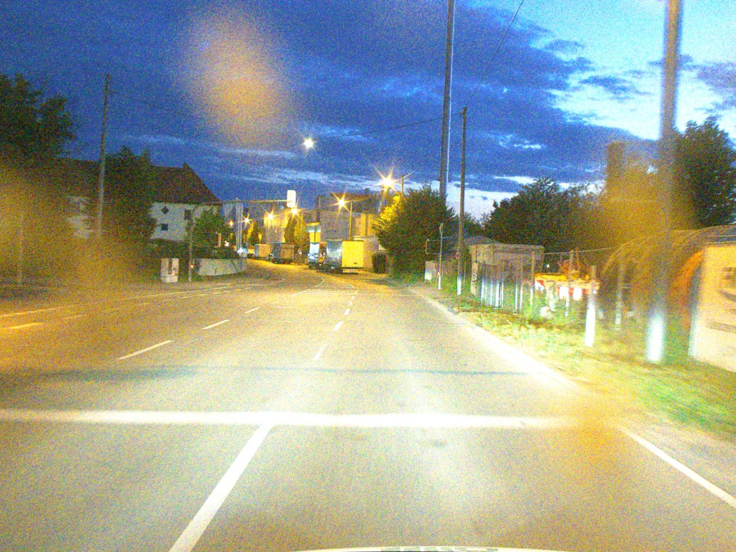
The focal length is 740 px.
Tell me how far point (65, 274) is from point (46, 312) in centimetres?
2060

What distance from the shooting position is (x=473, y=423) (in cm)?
739

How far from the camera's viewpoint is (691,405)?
26.2ft

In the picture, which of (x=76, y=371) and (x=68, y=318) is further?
(x=68, y=318)

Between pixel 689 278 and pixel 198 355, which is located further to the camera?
pixel 198 355

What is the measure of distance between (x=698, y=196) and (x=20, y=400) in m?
36.0

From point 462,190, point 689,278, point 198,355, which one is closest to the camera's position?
point 689,278

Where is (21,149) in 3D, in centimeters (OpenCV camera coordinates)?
(-2304, -805, 5048)

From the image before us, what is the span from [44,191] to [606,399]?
46.8 meters

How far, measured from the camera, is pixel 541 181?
72.9 metres

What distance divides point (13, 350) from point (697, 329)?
11273 millimetres

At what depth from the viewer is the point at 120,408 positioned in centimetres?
803

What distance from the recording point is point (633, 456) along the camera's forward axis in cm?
621

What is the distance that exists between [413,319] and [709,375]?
45.3 ft

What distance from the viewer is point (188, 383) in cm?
985

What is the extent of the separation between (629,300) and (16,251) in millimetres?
34686

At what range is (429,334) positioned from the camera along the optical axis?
17880 millimetres

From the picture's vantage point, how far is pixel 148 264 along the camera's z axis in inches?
1766

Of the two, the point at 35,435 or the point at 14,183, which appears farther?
the point at 14,183

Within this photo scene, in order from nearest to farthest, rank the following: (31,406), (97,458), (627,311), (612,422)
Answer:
(97,458) → (612,422) → (31,406) → (627,311)

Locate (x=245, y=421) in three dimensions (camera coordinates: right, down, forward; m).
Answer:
(-1.21, 1.37, 7.45)

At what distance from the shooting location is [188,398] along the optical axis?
8.58 meters

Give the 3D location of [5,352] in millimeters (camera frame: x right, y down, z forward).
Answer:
(-5959, 1191, 12512)
